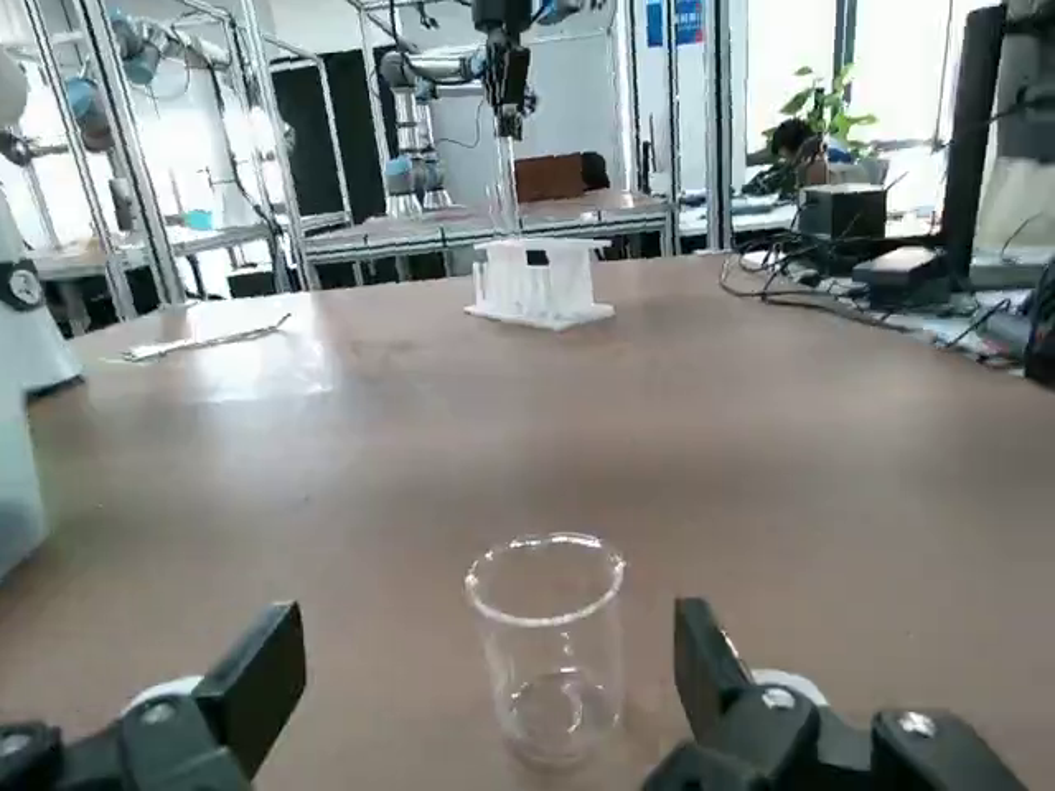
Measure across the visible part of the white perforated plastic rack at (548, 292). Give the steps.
Physical span ~ 11.3 cm
Edge pixels: (539, 326), (542, 237)
Span in pixels = sqrt((542 - 539)**2 + (326 - 237)**2) = 89 px
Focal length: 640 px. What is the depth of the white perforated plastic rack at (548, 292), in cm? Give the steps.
Depth = focal length * physical span / span in pixels = 640 * 11.3 / 89 = 81.3 cm
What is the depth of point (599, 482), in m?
0.39
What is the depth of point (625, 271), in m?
1.19
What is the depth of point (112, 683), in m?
0.26
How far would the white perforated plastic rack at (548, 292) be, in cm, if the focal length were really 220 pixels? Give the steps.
Depth = focal length * physical span / span in pixels = 220 * 11.3 / 89 = 27.9 cm
